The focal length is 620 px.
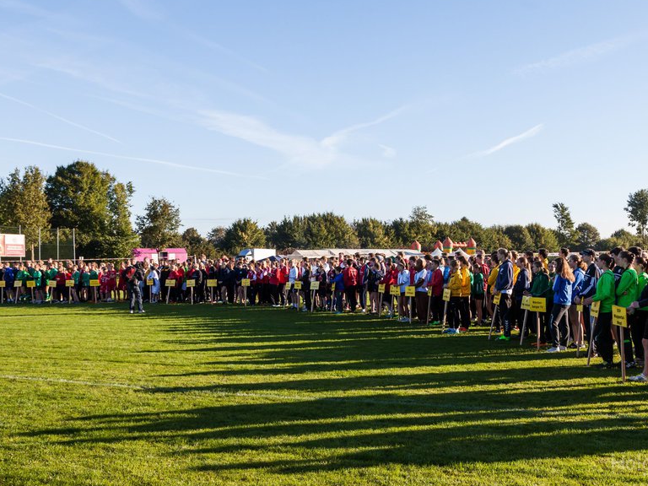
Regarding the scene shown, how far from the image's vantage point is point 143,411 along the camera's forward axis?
308 inches

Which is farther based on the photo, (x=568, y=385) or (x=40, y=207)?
(x=40, y=207)

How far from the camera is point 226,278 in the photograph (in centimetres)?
2908

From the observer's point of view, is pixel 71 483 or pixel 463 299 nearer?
pixel 71 483

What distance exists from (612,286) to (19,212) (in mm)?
62115

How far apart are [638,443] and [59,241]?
45090 millimetres

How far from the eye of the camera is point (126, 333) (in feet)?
54.5

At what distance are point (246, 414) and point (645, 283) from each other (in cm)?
689

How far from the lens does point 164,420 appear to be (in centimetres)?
735

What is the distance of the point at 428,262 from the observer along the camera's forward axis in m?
18.7

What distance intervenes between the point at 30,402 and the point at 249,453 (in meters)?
3.87

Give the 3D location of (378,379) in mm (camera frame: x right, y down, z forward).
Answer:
(871, 2172, 9741)

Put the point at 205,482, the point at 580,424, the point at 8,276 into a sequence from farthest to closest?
the point at 8,276
the point at 580,424
the point at 205,482

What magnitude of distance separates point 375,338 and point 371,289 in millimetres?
6995

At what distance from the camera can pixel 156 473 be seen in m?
5.54

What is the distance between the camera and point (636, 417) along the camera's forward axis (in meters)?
7.08

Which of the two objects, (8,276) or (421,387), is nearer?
(421,387)

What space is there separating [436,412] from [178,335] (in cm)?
1015

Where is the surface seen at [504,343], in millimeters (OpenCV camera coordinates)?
(4138, 2322, 13814)

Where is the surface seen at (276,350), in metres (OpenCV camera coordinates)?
(-0.99, 2.31, 13.33)

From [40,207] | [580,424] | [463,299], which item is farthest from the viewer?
[40,207]

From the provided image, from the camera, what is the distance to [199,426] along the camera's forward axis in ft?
23.2

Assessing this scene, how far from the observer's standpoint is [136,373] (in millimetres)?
10524
